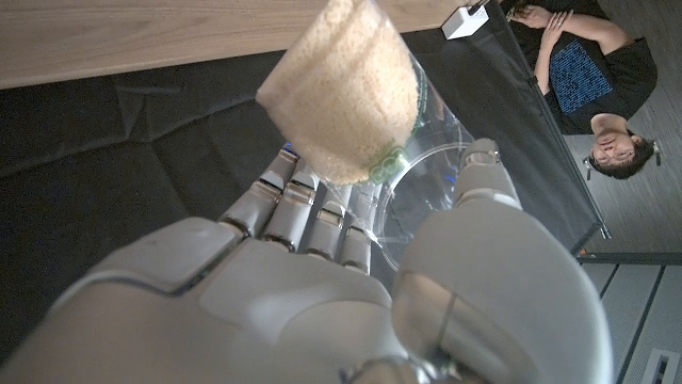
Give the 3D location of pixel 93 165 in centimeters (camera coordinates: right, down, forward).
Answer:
(-41.3, -5.2, 38.8)

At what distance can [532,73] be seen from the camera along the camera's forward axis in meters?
0.919

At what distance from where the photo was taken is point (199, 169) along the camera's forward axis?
1.446ft

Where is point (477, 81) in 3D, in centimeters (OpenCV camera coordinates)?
(44.9, -37.1, 80.0)

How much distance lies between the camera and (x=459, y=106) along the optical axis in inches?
29.06

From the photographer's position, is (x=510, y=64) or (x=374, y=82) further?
(x=510, y=64)

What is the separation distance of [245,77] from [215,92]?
0.068 m

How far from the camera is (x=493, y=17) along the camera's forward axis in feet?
2.928

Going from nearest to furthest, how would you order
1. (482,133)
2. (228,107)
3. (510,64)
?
(228,107)
(482,133)
(510,64)

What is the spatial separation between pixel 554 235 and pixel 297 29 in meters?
0.966

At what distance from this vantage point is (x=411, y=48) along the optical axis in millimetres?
713

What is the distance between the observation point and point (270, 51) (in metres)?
0.526

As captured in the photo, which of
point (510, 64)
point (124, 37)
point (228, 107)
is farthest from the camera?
point (510, 64)

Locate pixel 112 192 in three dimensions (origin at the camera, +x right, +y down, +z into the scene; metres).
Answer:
(-0.385, -0.012, 0.391)

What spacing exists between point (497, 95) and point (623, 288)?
155.4cm

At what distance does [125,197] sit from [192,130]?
0.151m

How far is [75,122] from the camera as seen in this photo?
0.388 m

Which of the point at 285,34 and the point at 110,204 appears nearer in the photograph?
the point at 110,204

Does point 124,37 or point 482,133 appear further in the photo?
point 482,133

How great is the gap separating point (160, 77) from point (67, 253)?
1.007 ft

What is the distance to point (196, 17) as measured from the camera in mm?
379

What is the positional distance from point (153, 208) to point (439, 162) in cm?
47.9

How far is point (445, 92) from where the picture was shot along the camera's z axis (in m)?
0.729
